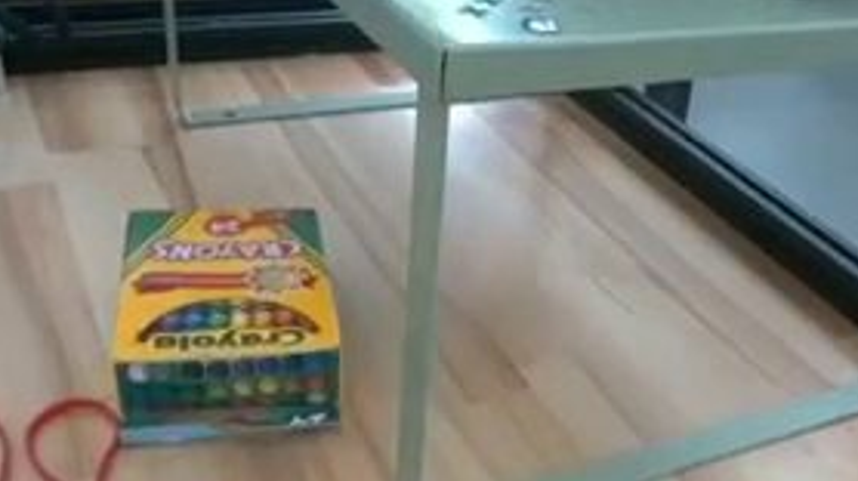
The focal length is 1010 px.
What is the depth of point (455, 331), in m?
0.40
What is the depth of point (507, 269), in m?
0.44
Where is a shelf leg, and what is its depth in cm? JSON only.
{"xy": [427, 291], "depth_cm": 25.5}
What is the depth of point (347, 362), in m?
0.37
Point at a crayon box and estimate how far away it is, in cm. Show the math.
Pixel: (226, 325)
Endpoints: (115, 327), (337, 323)
Span in the image = sqrt((337 - 115)^2 + (327 - 323)^2) = 222 px
Real span: about 7.2 cm
Depth = focal length * real span / span in the image = 1010 * 7.2 / 222 = 32.8 cm
